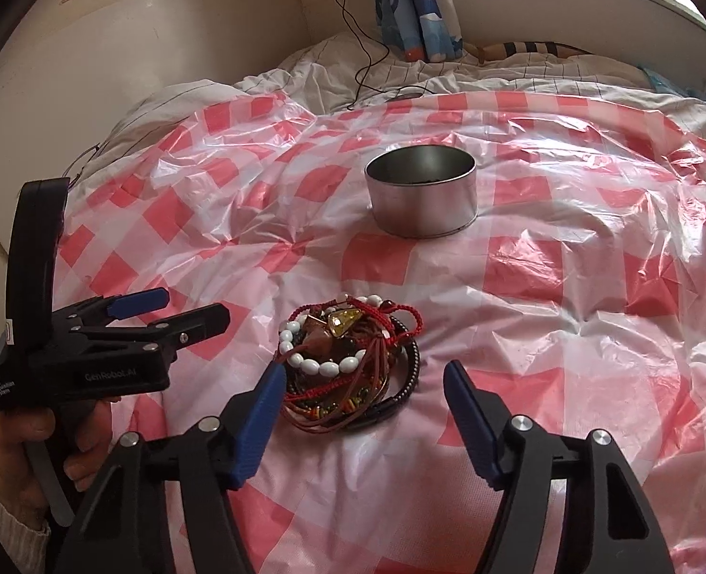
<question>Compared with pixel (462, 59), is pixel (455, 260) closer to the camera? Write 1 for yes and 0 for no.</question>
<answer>1</answer>
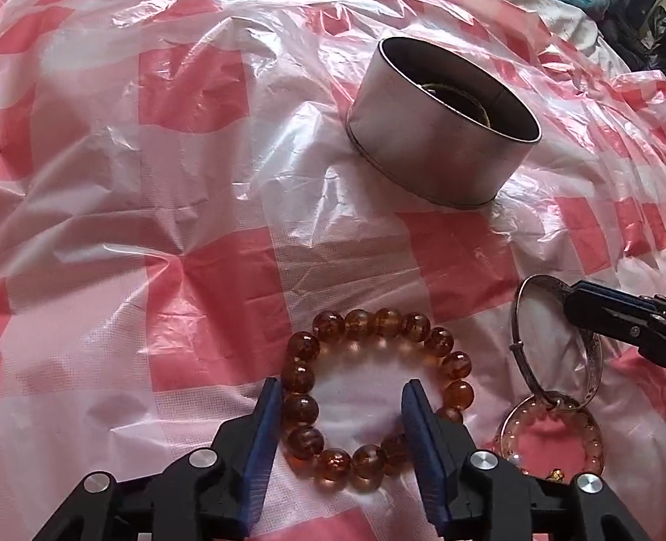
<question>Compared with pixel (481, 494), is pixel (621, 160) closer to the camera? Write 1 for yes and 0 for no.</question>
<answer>0</answer>
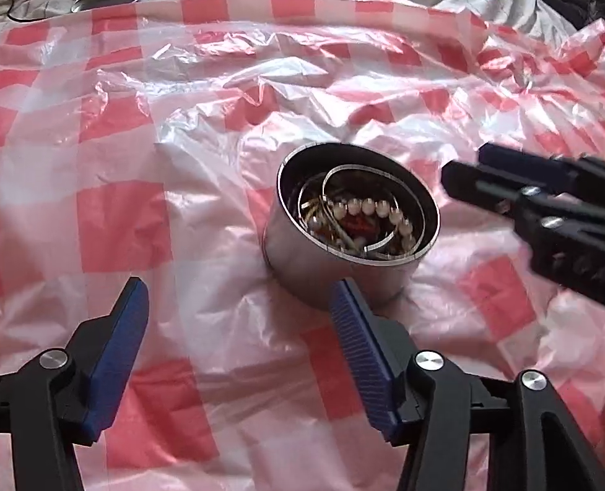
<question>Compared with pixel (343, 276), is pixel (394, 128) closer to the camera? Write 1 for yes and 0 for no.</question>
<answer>0</answer>
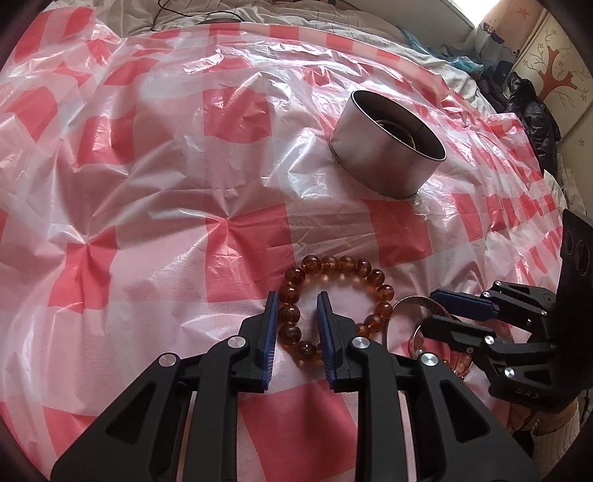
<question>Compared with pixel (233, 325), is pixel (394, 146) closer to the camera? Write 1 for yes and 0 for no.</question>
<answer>0</answer>
